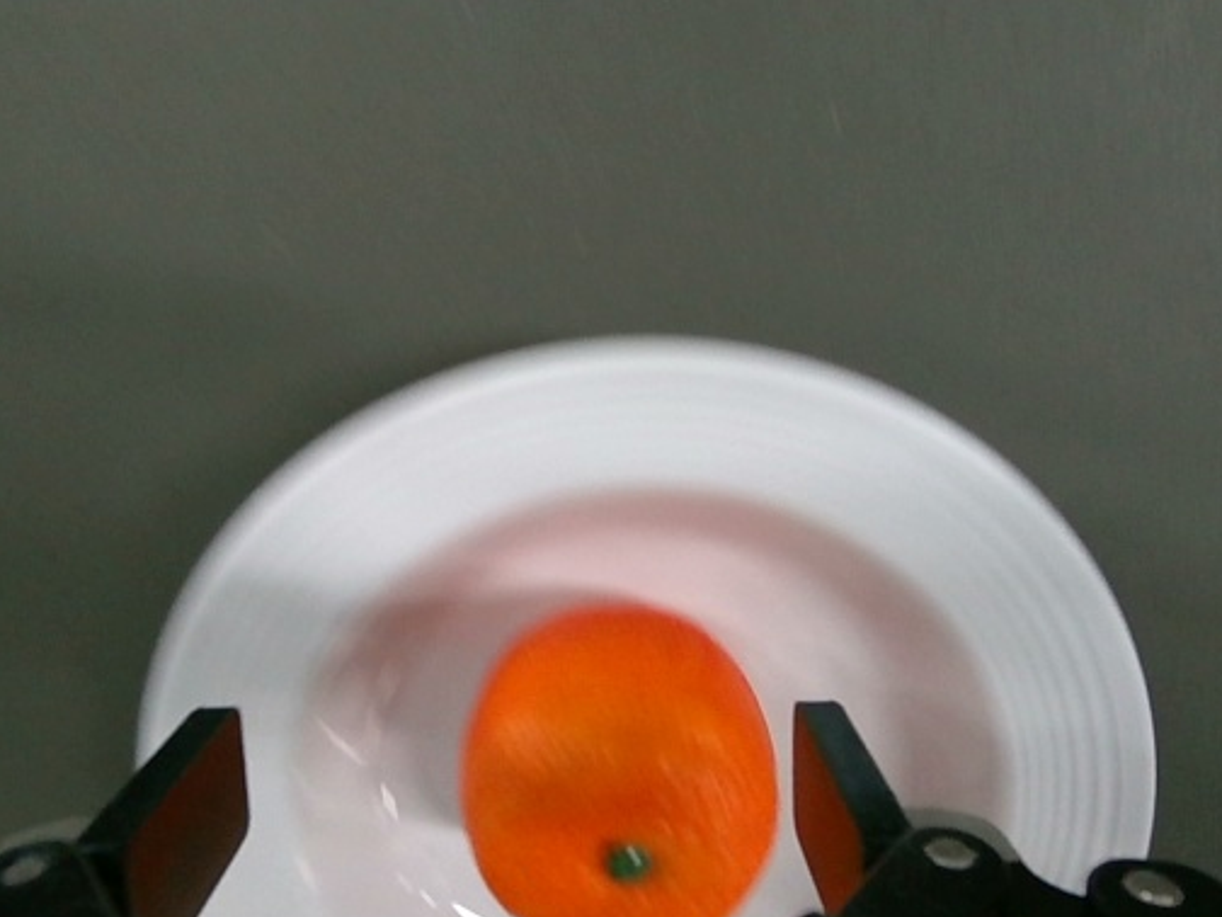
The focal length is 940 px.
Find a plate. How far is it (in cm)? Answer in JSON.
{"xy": [755, 491], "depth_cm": 19.3}
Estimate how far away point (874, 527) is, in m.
0.193
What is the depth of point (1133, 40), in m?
0.194
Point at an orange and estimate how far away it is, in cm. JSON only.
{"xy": [619, 794], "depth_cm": 16.7}
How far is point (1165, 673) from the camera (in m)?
0.230
